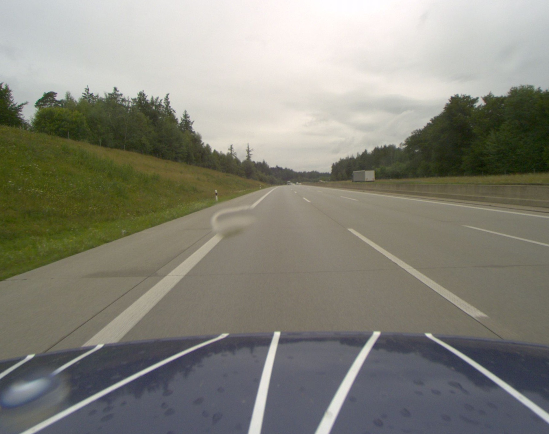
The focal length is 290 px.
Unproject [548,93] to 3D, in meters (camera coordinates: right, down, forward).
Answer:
(50.79, -22.92, 51.79)

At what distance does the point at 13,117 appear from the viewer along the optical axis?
53757mm

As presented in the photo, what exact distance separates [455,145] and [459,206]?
7506 centimetres

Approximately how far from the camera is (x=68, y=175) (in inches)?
763

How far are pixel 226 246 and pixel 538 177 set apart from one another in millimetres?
46679

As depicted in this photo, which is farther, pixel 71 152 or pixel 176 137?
pixel 176 137

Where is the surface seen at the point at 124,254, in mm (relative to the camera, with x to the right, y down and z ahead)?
(-3714, 885, 7487)

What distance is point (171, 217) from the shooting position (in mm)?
14046

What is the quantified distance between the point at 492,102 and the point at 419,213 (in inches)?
2715

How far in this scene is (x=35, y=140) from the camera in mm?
21832

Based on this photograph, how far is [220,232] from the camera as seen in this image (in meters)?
9.99

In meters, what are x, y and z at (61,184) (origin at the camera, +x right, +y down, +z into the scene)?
(-12.35, -1.93, 17.10)

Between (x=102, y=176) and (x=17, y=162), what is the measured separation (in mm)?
5692

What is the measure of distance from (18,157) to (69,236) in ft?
38.0

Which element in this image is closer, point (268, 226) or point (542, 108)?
point (268, 226)

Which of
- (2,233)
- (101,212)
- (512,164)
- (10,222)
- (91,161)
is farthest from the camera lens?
(512,164)

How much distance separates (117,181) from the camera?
23274 mm

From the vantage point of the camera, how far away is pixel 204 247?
26.0ft

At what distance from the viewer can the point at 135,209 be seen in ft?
59.3

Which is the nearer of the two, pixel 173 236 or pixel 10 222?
pixel 173 236

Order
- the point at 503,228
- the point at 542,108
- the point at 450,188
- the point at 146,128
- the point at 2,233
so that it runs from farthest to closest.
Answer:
the point at 146,128 > the point at 542,108 > the point at 450,188 > the point at 2,233 > the point at 503,228

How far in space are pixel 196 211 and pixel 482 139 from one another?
75384 millimetres

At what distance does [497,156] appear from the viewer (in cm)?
5848
